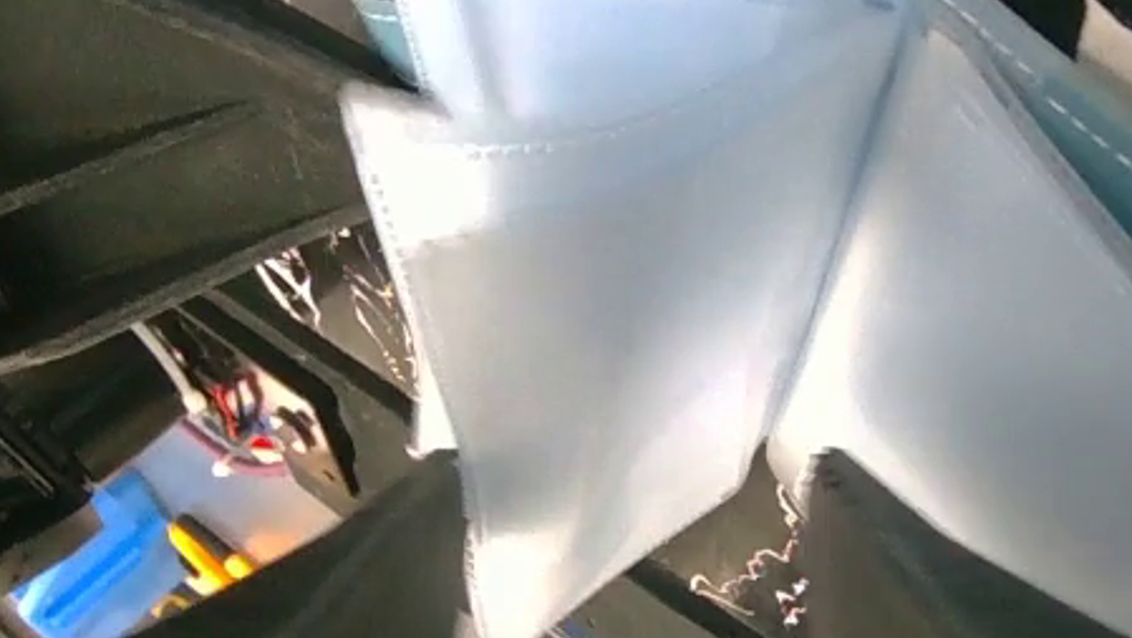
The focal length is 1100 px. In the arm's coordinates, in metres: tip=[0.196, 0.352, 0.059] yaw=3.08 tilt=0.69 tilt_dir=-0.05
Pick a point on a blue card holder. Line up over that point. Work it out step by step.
Blue card holder: pixel (775, 208)
Going straight down, the gripper lands at: (646, 453)
Offset right in the picture ≈ 0.003 m
Offset up in the picture ≈ 0.032 m
Picture right, in the arm's axes = (cos(yaw), sin(yaw)) = (cos(3.08), sin(3.08)) = (-0.998, 0.062)
Picture up, in the arm's axes = (-sin(yaw), cos(yaw)) = (-0.062, -0.998)
Move = offset right * picture right + offset up * picture up = 0.003 * (-0.998, 0.062) + 0.032 * (-0.062, -0.998) = (-0.005, -0.032) m
Goal = tip + move = (0.196, 0.352) + (-0.005, -0.032) = (0.191, 0.320) m
Distance to move = sqrt((-0.005)^2 + (-0.032)^2) = 0.032 m
Lined up already (within 0.02 m)? 0.032 >= 0.02, so no
